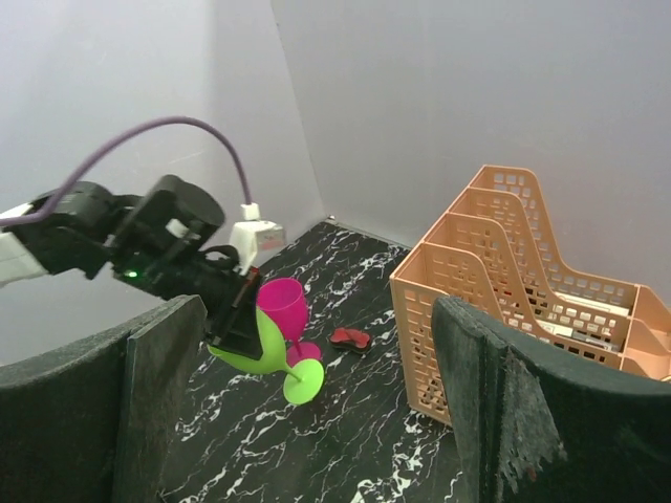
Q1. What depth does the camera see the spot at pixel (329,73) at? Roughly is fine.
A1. approx. 93 centimeters

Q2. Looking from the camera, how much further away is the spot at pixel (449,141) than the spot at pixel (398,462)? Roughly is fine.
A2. approx. 22 centimeters

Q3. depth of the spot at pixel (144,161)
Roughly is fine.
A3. approx. 82 centimeters

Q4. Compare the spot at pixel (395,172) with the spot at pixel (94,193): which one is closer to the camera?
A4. the spot at pixel (94,193)

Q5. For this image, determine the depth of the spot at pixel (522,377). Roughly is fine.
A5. approx. 8 centimeters

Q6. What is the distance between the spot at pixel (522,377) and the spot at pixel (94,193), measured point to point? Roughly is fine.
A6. approx. 41 centimeters

